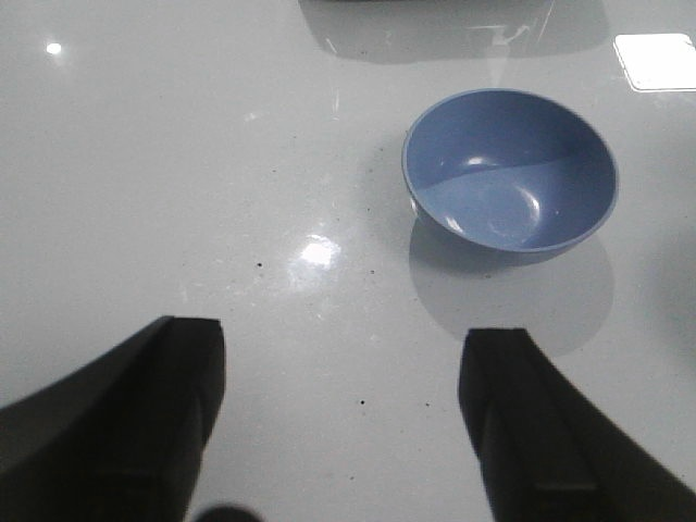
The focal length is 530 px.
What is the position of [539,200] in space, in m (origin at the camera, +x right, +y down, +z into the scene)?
(0.136, -0.027, 0.384)

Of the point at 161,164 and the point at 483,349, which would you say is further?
the point at 161,164

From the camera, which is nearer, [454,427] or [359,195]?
[454,427]

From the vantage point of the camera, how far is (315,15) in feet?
1.652

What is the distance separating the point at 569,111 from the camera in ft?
1.181

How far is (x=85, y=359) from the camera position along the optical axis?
0.330 metres

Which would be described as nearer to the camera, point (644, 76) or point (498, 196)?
point (498, 196)

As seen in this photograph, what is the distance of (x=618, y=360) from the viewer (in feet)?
1.070

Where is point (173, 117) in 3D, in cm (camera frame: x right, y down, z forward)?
(-14.2, -9.8, 43.6)

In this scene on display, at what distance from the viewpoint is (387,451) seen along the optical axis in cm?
30.0

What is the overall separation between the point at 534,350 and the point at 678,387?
271 millimetres

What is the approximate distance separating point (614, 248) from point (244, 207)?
26.0cm

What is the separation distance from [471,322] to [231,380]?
153 mm

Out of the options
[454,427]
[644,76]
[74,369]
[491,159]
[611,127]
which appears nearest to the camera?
[454,427]

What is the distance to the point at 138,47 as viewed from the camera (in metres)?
0.482

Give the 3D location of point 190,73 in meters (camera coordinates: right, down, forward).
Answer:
(-0.136, -0.142, 0.464)

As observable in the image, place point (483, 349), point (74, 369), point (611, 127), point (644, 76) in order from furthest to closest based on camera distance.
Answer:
point (644, 76), point (611, 127), point (74, 369), point (483, 349)

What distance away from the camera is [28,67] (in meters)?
0.469

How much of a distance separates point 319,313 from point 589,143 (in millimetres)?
208

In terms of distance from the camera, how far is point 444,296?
350mm

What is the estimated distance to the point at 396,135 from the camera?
1.395ft

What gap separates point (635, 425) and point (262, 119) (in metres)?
0.334

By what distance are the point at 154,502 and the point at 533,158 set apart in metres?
0.364
